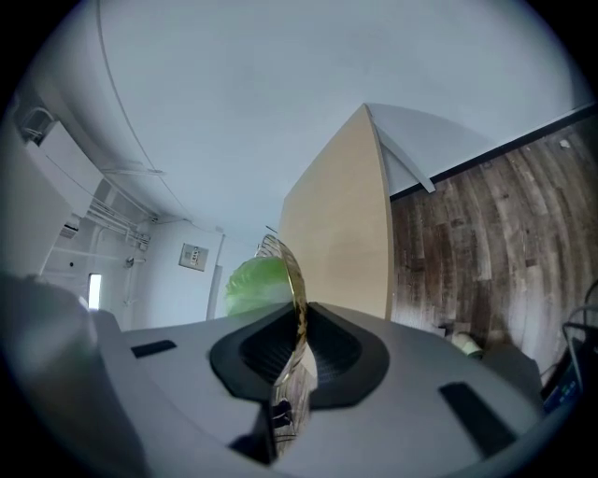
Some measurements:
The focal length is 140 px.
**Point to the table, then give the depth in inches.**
(341, 237), 16.2 in

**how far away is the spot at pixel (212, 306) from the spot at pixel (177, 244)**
60.3 in

